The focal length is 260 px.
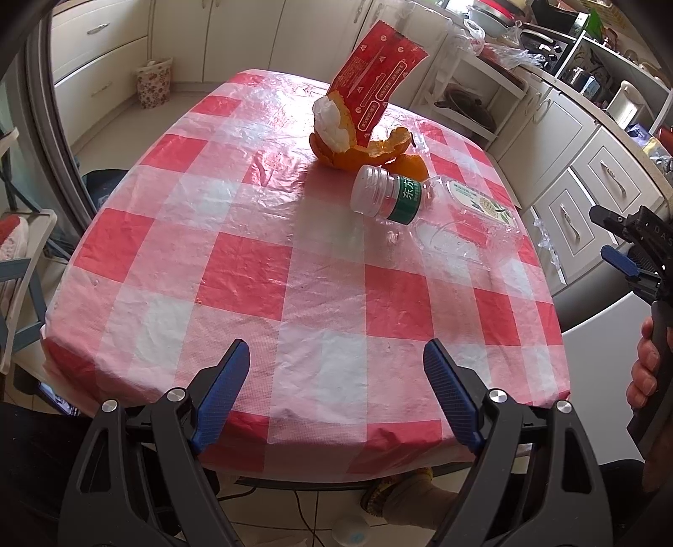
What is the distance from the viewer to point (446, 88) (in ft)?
2.820

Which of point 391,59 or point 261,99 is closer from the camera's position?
point 391,59

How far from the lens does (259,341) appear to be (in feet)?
0.449

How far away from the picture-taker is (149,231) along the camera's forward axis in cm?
14.7

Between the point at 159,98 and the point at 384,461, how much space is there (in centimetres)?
151.0

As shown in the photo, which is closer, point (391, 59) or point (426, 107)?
point (391, 59)

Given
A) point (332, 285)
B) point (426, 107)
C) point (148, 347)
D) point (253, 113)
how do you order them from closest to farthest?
point (148, 347)
point (332, 285)
point (253, 113)
point (426, 107)

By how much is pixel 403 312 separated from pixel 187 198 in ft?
0.599

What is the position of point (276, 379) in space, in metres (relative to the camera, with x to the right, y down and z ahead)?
(-0.031, 0.057, 0.128)

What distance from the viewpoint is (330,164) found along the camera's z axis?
22.6 cm

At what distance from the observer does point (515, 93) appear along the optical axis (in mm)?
676

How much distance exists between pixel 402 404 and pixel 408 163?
0.205 m

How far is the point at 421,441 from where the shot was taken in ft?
0.423

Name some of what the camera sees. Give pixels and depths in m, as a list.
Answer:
- red wrapper (374,93): 0.218 m
- whole-looking orange (410,164): 0.224 m
- worktop (236,269): 0.155 m
- orange peel (358,147): 0.210 m
- bottle (438,211): 0.176 m

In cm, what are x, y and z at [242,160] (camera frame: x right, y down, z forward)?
(-8.4, -10.3, 20.9)

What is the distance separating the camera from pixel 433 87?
0.880 metres

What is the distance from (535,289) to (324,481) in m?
0.297

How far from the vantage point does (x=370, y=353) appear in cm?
15.4
